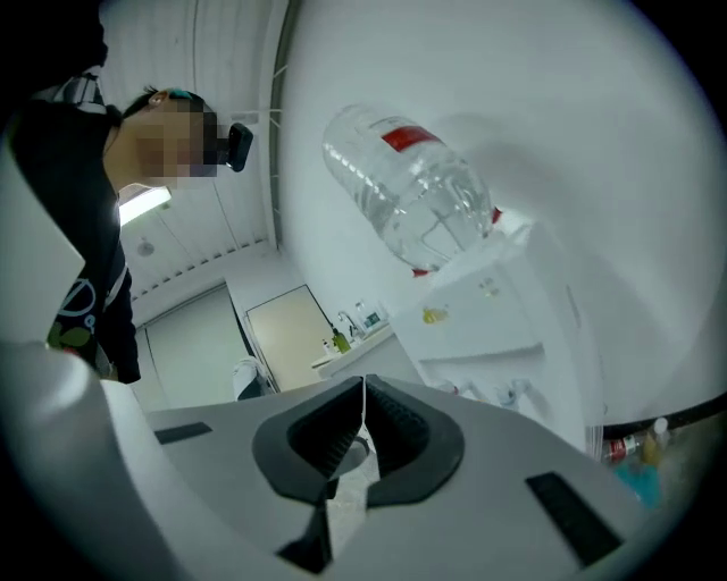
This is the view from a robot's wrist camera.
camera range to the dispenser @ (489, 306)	16.8 centimetres
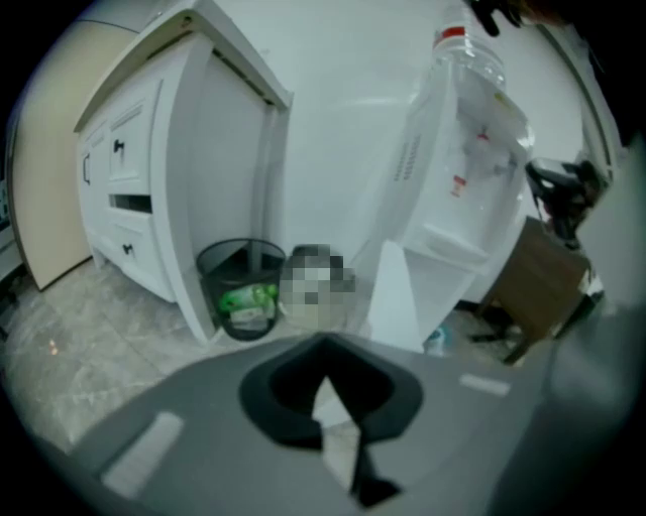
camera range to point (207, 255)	36.4 centimetres
